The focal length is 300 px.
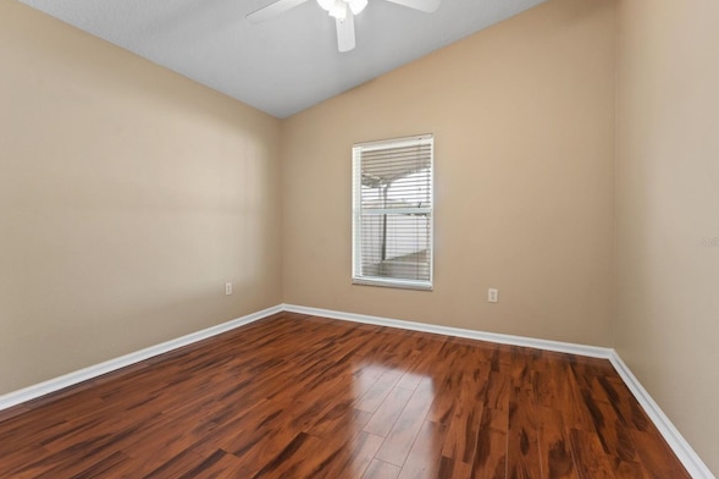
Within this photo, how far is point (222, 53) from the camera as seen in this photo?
2.46m

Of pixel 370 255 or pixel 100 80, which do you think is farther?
pixel 370 255

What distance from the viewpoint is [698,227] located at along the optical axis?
1363 mm

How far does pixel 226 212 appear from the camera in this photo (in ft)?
10.1

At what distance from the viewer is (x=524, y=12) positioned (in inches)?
104

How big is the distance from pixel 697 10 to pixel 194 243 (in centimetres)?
350

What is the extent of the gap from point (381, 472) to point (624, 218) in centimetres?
234

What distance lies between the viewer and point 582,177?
8.13ft

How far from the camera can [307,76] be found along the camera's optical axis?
2.98 meters

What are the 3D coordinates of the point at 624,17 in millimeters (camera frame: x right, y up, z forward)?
(1890, 1583, 2213)

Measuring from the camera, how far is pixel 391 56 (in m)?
2.92

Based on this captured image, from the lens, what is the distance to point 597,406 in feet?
5.84

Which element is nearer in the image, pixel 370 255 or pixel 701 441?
pixel 701 441

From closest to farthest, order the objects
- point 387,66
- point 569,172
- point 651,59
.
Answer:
point 651,59 < point 569,172 < point 387,66

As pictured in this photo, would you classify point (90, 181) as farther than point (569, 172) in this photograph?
No

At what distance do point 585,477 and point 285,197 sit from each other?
11.4 feet

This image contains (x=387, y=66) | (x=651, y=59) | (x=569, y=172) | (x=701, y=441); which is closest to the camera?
(x=701, y=441)

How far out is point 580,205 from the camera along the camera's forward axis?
98.0 inches

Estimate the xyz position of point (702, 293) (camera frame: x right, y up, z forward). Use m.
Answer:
(1.46, -0.23, 1.32)

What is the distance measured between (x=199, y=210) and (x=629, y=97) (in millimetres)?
3502

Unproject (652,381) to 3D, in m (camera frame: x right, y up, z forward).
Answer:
(1.64, -0.80, 1.72)

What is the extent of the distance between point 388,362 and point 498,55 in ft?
9.25

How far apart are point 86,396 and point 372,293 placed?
2397 mm
